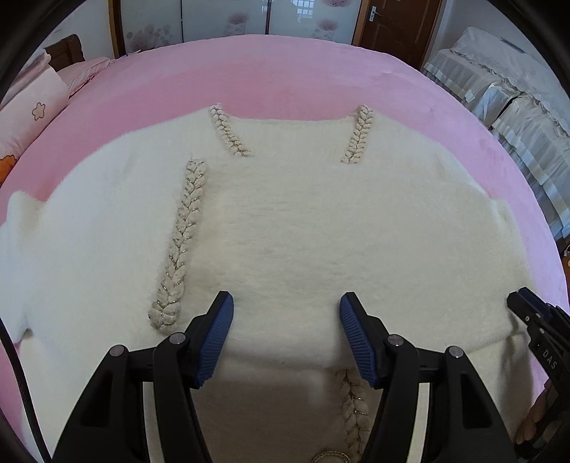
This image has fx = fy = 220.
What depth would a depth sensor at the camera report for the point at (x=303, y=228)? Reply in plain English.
I'd say 14.3cm.
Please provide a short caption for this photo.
Cream garment on a pink bed
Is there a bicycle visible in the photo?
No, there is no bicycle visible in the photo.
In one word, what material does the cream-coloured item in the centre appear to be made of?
Fabric
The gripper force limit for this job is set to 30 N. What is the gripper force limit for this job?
30 N
